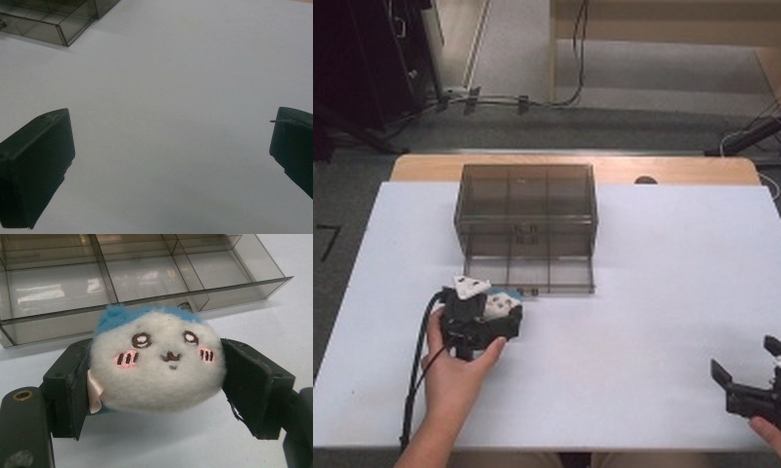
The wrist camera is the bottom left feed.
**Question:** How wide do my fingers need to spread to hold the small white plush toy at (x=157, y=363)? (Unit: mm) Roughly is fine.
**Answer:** 52 mm

